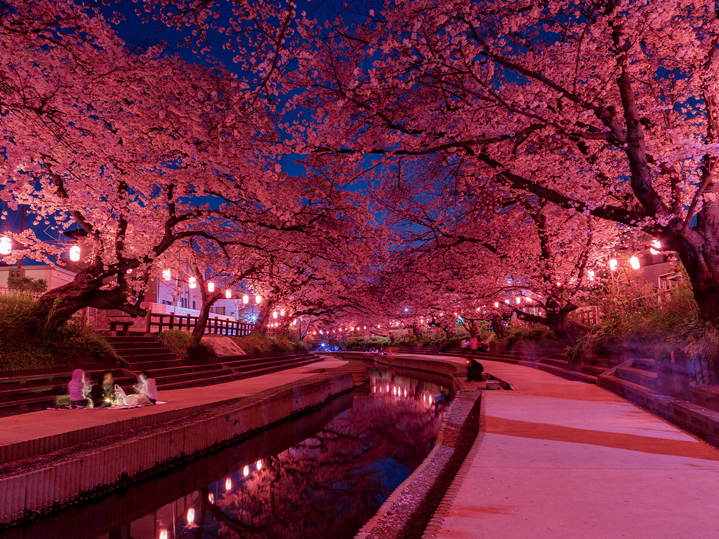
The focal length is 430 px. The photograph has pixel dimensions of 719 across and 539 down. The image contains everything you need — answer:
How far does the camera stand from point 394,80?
366 inches

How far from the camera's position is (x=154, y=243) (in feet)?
56.7

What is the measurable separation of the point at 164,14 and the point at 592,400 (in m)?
11.8

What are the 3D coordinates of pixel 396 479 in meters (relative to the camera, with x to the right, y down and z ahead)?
(0.70, 3.93, 7.97)

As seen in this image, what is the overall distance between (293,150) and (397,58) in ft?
11.4

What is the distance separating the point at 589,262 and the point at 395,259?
326 inches

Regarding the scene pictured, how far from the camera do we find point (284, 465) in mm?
8941

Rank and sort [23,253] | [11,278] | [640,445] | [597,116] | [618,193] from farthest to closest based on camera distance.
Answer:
[11,278] > [23,253] > [618,193] > [597,116] > [640,445]

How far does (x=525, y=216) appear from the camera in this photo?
18.4 metres

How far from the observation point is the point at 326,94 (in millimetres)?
10602

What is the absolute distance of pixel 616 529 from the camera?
323 centimetres

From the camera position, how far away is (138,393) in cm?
1088

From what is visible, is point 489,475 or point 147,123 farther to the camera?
point 147,123

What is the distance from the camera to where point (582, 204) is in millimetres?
10990

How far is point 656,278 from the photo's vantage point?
3430 cm

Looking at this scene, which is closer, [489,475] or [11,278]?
[489,475]

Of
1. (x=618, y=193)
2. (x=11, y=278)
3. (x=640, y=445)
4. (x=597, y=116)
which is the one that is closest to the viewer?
(x=640, y=445)

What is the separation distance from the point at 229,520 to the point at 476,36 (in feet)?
32.1

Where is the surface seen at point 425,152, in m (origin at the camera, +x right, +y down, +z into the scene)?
(1.55, -2.73, 9.95)

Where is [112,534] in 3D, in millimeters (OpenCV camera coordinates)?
(-3238, 3470, 5580)

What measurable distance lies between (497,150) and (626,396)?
25.0ft

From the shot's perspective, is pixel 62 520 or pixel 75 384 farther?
pixel 75 384

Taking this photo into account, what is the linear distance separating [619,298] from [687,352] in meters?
8.92
